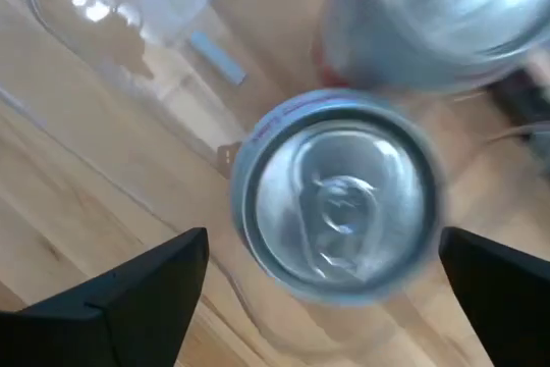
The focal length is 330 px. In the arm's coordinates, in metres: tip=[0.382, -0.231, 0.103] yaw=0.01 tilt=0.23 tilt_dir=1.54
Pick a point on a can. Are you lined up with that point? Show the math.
Can: pixel (340, 199)
Going straight down, the gripper lands at: (329, 240)
Gap right in the picture ≈ 0.001 m
Gap up in the picture ≈ 0.017 m
Picture right, in the arm's axes = (cos(yaw), sin(yaw)) = (cos(0.01), sin(0.01)) = (1.000, 0.010)
Picture up, in the arm's axes = (-sin(yaw), cos(yaw)) = (-0.010, 1.000)
Move = gap right · picture right + gap up · picture up = 0.001 · (1.000, 0.010) + 0.017 · (-0.010, 1.000) = (0.001, 0.017) m
New position = tip + move = (0.382, -0.231) + (0.001, 0.017) = (0.383, -0.214) m
Distance to move = √(0.001² + 0.017²) = 0.017 m
Lined up (within 0.02 m)? 0.017 < 0.02, so yes
